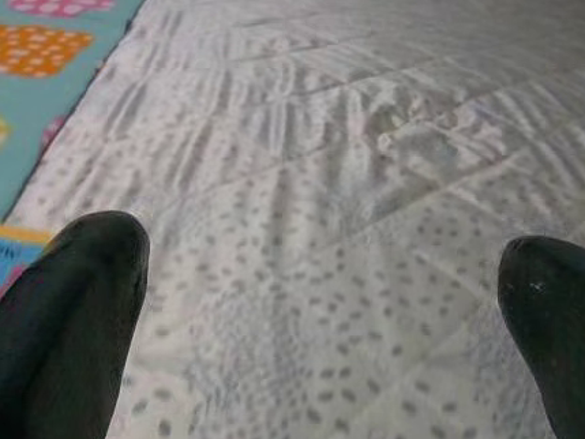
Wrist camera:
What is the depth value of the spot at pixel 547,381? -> About 3.4 inches.
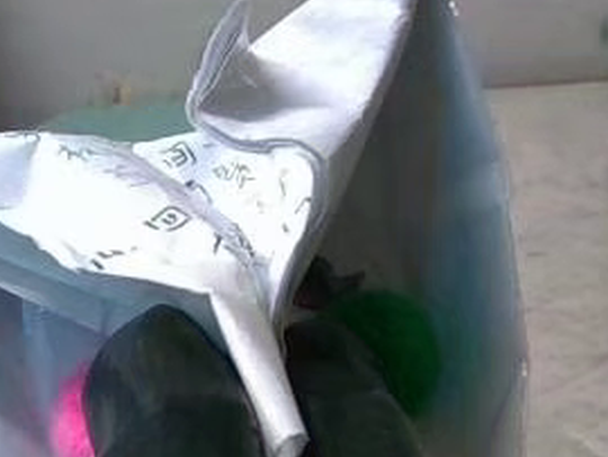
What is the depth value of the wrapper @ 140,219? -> About 4.1 inches.
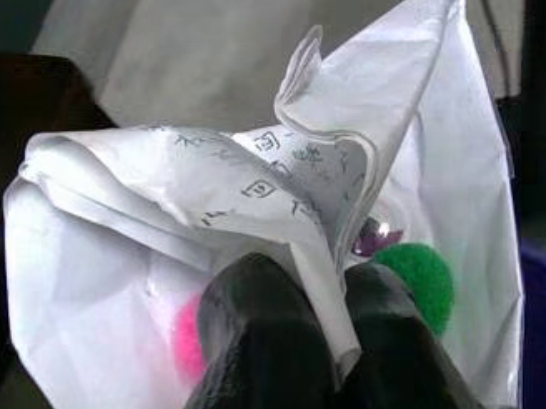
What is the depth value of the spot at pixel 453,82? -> About 5.2 inches.
